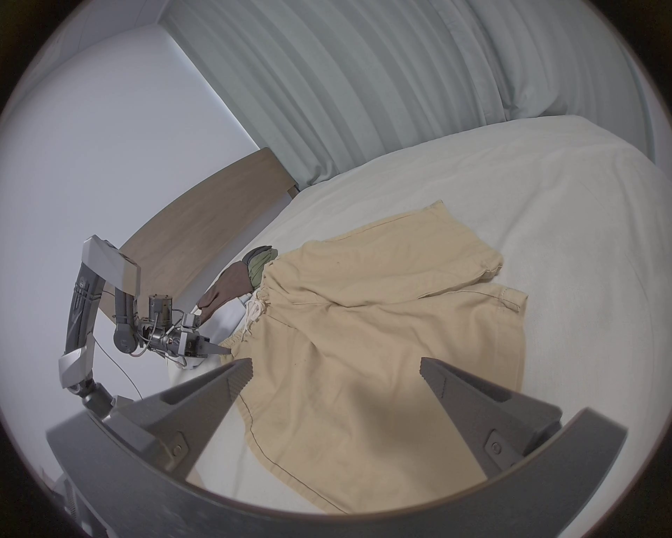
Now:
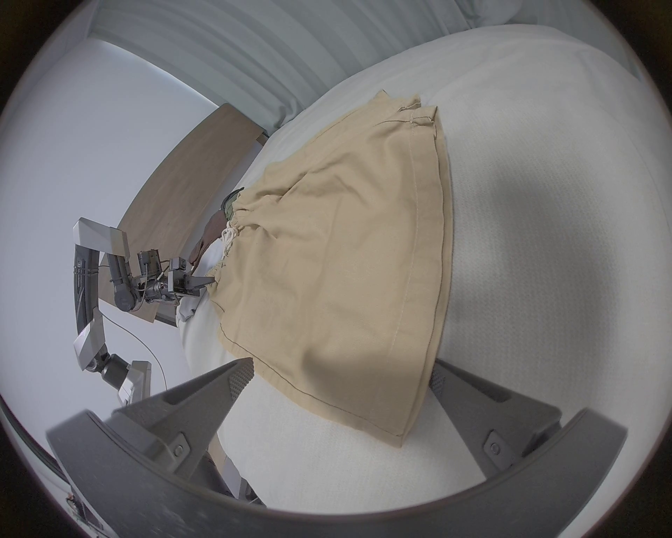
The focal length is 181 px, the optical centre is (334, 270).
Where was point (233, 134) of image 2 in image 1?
[268, 180]
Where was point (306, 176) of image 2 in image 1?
[373, 308]
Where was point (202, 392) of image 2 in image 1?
on the gripper
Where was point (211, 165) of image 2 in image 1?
[239, 205]
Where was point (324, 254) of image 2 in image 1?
[389, 406]
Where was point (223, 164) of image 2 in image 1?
[251, 208]
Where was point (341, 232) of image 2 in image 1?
[410, 390]
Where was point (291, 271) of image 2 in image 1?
[346, 408]
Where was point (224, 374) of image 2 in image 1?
on the gripper
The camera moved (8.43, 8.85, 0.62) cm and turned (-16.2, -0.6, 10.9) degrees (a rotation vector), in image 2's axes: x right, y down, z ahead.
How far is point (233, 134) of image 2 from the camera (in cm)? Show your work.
Match in image 1: (268, 180)
Lens distortion: too large to triangulate
Estimated depth ≈ 98.6 cm
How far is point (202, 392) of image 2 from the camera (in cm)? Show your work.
Match in image 1: it moves with the camera, so can't triangulate
Estimated depth ≈ 4.8 cm
